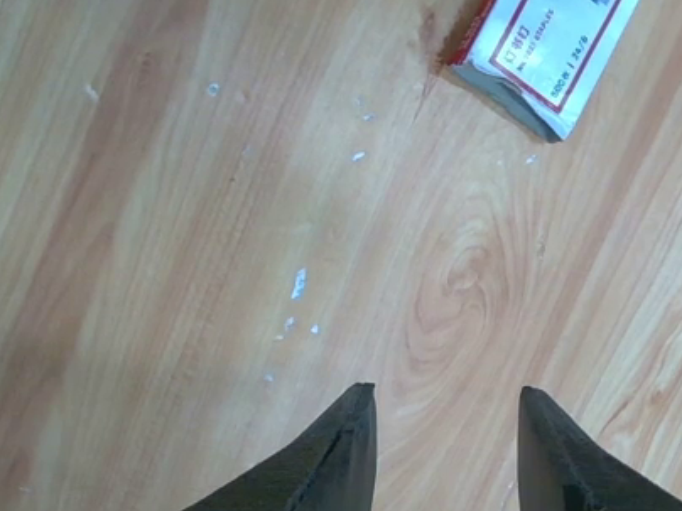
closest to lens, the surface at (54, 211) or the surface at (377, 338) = surface at (54, 211)
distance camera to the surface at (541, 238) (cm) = 22.2
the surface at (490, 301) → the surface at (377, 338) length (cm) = 3.8
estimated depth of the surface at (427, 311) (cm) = 21.5
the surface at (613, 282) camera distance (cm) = 23.3
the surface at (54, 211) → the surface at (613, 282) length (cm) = 16.5
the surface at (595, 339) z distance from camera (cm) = 23.4
